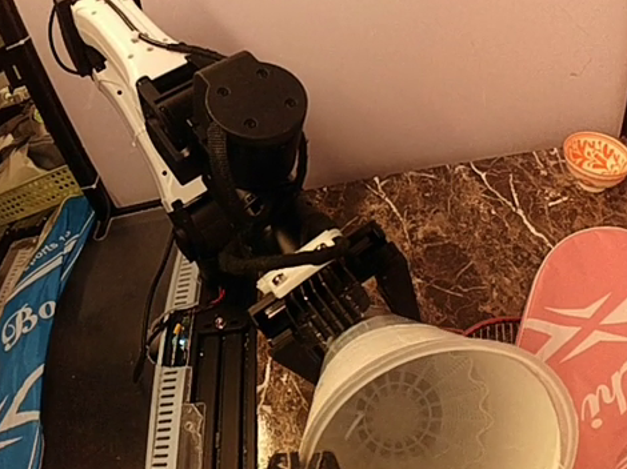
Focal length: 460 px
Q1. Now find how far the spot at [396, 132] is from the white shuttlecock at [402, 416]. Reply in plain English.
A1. ~25.8 inches

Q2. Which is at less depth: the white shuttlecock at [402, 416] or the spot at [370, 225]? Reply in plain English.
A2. The closer one is the white shuttlecock at [402, 416].

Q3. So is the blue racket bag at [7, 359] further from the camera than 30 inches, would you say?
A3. No.

